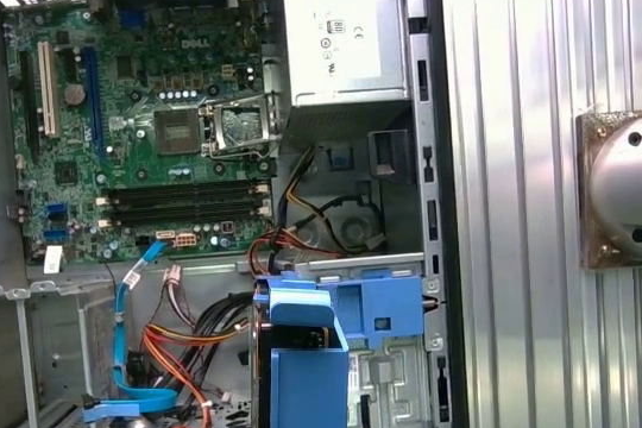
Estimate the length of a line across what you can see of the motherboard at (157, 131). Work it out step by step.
Actual size ≈ 23.8 cm
Endpoints: (14, 137), (263, 127)
Apparent size = √((263 - 14)² + (137 - 127)²) = 249 px
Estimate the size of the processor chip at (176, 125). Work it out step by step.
Actual size ≈ 4.2 cm
Endpoints: (175, 109), (178, 153)
Apparent size = √((178 - 175)² + (153 - 109)²) = 44 px
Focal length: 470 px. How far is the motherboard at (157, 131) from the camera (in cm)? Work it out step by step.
Distance from the camera = focal length × actual size / apparent size = 470 × 23.8 / 249 = 44.9 cm
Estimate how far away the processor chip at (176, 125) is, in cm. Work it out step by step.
Distance from the camera = focal length × actual size / apparent size = 470 × 4.2 / 44 = 44.9 cm
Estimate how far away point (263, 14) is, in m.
0.436
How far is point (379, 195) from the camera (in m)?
0.467
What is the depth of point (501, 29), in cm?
47.4
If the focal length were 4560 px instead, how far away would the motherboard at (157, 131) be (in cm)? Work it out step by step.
Distance from the camera = focal length × actual size / apparent size = 4560 × 23.8 / 249 = 435.9 cm
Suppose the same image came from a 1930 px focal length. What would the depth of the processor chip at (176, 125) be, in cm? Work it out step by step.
Distance from the camera = focal length × actual size / apparent size = 1930 × 4.2 / 44 = 184.2 cm
